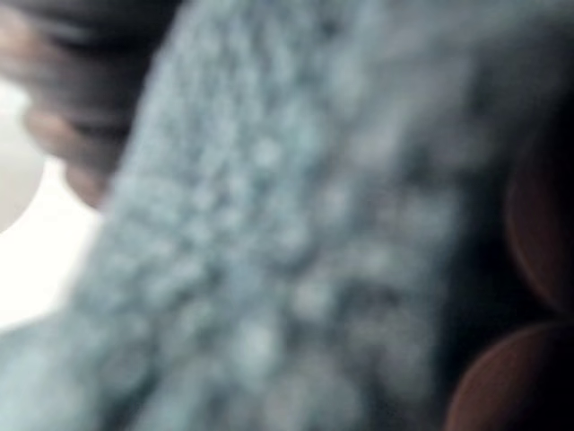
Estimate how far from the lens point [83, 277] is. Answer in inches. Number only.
3
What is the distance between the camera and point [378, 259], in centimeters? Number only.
4
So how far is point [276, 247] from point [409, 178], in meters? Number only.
0.02
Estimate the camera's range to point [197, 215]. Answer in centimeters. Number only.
4
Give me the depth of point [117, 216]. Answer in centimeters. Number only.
7
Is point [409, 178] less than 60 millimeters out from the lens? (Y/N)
Y
